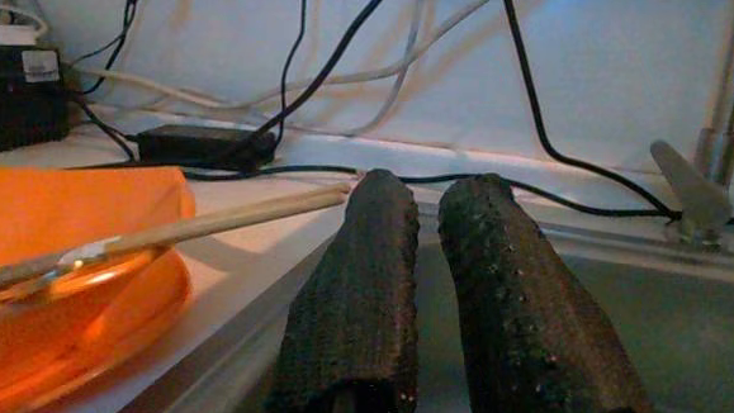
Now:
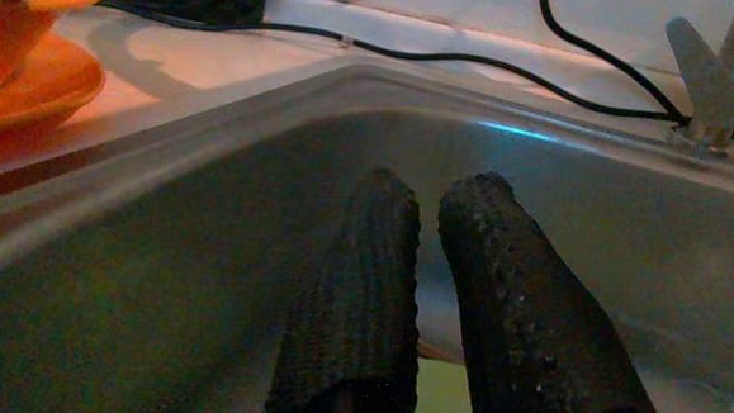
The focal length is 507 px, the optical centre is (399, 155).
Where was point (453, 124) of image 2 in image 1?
hidden
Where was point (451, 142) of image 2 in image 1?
hidden
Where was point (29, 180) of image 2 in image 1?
[164, 390]
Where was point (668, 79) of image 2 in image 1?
[653, 179]
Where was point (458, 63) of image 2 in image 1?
hidden
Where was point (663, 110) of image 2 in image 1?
[654, 208]
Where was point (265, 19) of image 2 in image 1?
[277, 158]
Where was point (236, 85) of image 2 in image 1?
[283, 242]
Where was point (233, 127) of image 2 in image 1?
hidden
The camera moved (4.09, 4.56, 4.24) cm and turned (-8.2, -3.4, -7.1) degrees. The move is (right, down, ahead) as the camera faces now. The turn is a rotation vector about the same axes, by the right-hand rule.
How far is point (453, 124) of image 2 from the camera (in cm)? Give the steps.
Match in image 1: hidden, so can't triangulate
Depth by eye ≈ 34.6 cm
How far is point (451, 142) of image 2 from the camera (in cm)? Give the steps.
Match in image 1: hidden, so can't triangulate
Depth by eye ≈ 34.6 cm
